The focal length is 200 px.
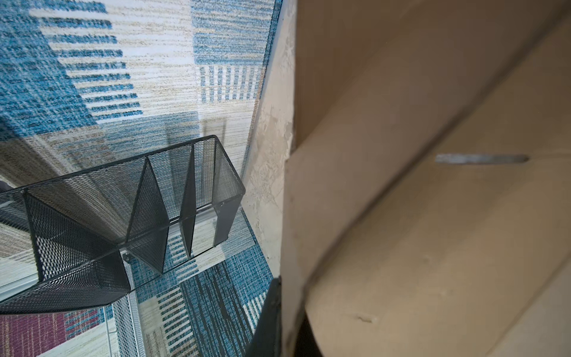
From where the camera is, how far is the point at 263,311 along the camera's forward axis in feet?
0.238

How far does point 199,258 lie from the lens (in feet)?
2.124

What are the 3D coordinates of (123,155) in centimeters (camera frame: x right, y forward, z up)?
(-28.9, 36.5, 3.5)

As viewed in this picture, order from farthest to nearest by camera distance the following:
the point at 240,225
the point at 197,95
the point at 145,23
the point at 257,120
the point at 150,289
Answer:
1. the point at 240,225
2. the point at 150,289
3. the point at 257,120
4. the point at 197,95
5. the point at 145,23

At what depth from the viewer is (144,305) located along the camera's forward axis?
1.826 ft

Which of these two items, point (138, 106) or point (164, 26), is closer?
point (164, 26)

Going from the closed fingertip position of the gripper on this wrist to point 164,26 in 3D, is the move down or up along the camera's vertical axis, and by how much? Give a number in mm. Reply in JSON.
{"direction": "up", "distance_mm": 222}

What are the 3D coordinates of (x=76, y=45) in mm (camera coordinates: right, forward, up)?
(-226, 221, 135)

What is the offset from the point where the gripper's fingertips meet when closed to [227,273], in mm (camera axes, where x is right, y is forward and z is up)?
(-175, 554, -245)

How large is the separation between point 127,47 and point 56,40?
6.0cm

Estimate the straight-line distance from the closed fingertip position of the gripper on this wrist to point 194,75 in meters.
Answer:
0.321

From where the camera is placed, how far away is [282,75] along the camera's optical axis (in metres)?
0.294

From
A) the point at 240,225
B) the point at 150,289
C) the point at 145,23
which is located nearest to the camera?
the point at 145,23

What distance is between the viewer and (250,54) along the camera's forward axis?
12.74 inches

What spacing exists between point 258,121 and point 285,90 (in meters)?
0.113

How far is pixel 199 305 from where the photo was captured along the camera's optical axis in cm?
58.9

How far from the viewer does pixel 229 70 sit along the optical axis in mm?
331

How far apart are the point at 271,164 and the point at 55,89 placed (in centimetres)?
30.8

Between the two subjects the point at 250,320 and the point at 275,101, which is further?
the point at 250,320

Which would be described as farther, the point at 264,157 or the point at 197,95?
the point at 264,157

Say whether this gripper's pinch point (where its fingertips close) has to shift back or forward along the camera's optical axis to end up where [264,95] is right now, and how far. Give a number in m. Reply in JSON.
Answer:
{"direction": "forward", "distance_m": 0.257}

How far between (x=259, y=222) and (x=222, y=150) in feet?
0.867

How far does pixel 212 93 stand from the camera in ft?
1.146

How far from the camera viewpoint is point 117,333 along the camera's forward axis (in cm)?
49.1

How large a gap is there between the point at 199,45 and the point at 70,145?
0.793ft

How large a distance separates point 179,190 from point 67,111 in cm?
28.2

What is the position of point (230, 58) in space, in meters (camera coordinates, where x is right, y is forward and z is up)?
(-0.081, 0.315, 0.172)
